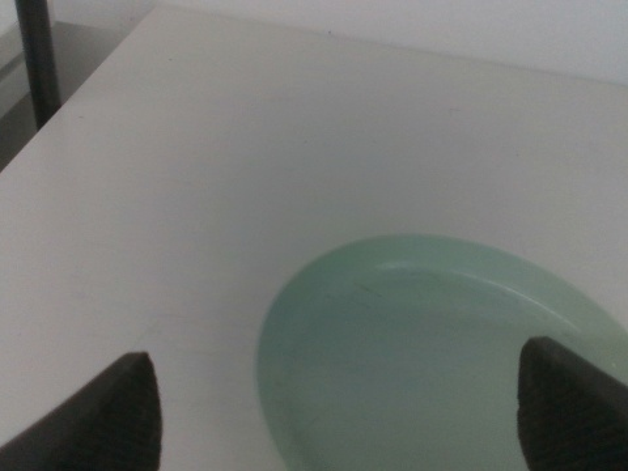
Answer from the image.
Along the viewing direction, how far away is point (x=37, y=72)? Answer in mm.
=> It's 392 mm away.
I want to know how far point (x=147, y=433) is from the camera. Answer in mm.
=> 110 mm, roughly.
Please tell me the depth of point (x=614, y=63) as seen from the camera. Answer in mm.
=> I'd estimate 575 mm.
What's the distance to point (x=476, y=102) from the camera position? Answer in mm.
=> Roughly 519 mm from the viewpoint.
